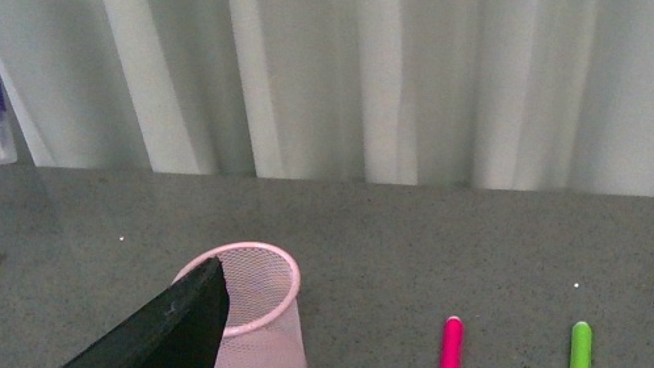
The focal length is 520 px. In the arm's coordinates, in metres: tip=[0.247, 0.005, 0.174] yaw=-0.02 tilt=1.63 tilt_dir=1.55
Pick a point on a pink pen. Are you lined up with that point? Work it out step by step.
Pink pen: pixel (452, 333)
Spot straight below the gripper: below the picture
Gap right in the picture: about 0.036 m
Gap up in the picture: about 0.244 m
Picture right, in the arm's axes = (cos(yaw), sin(yaw)) = (cos(-0.02), sin(-0.02)) = (1.000, -0.020)
Picture up, in the arm's axes = (-sin(yaw), cos(yaw)) = (0.020, 1.000)
Move = gap right * picture right + gap up * picture up = 0.036 * (1.000, -0.020) + 0.244 * (0.020, 1.000) = (0.041, 0.243) m
Goal = tip + move = (0.247, 0.005) + (0.041, 0.243) = (0.288, 0.248) m
Distance to move = sqrt(0.041^2 + 0.243^2) = 0.246 m
Lined up (within 0.02 m)? 0.246 >= 0.02, so no
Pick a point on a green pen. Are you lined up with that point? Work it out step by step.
Green pen: pixel (581, 335)
Spot straight below the gripper: below the picture
Gap right in the picture: about 0.141 m
Gap up in the picture: about 0.237 m
Picture right, in the arm's axes = (cos(yaw), sin(yaw)) = (cos(-0.02), sin(-0.02)) = (1.000, -0.020)
Picture up, in the arm's axes = (-sin(yaw), cos(yaw)) = (0.020, 1.000)
Move = gap right * picture right + gap up * picture up = 0.141 * (1.000, -0.020) + 0.237 * (0.020, 1.000) = (0.146, 0.234) m
Goal = tip + move = (0.247, 0.005) + (0.146, 0.234) = (0.393, 0.239) m
Distance to move = sqrt(0.146^2 + 0.234^2) = 0.276 m
Lined up (within 0.02 m)? 0.276 >= 0.02, so no
